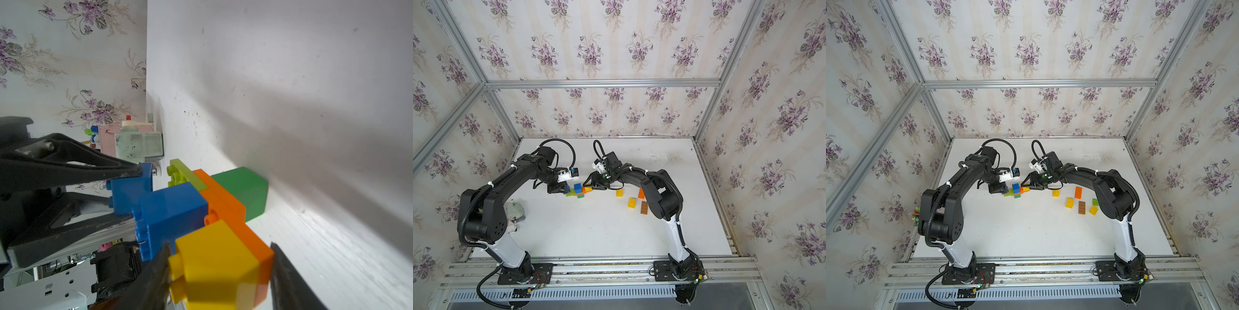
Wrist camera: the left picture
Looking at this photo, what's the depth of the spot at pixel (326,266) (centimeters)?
Close to 11.0cm.

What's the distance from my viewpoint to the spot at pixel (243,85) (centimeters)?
About 15.6cm from the camera.

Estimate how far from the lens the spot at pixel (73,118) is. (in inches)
The camera is 19.8in from the spot at pixel (73,118).

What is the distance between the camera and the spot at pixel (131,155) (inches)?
Around 14.5in.

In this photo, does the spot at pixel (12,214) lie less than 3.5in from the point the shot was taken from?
No.

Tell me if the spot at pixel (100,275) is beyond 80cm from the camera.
No.

